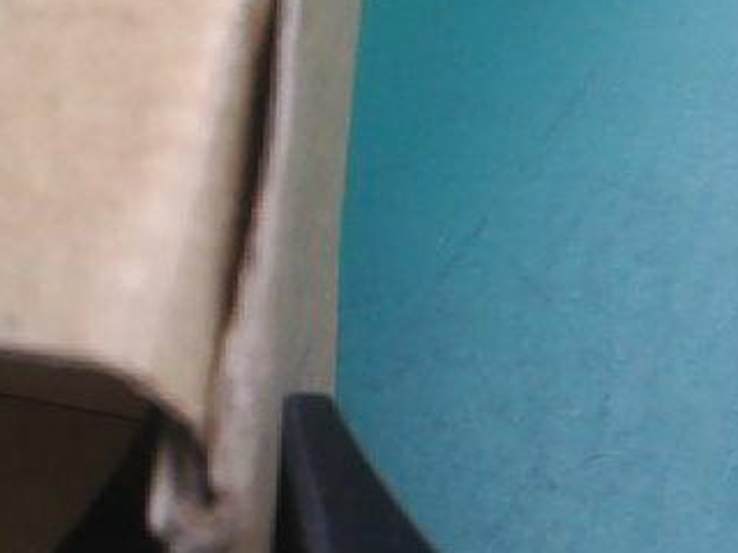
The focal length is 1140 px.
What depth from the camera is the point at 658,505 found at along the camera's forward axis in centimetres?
25.0

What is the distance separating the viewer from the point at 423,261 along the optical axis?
27.9cm

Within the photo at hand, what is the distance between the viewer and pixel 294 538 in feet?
0.303

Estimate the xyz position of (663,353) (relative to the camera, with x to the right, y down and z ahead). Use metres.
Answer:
(0.064, 0.016, 0.265)

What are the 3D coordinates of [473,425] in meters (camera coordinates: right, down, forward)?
(0.023, 0.032, 0.260)

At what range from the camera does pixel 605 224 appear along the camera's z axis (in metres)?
0.280

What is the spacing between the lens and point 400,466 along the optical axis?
25.7cm

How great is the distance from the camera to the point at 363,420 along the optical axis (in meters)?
0.262

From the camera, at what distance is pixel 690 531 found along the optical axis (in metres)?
0.247

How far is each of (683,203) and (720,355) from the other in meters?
0.039

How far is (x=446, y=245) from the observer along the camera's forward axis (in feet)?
0.921

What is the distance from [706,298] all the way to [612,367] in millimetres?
27

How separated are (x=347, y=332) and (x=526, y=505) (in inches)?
2.16

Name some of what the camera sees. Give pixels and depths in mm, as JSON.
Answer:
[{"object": "teal-green tabletop", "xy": [649, 137], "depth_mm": 291}]

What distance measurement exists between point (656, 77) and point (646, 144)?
0.068 ft
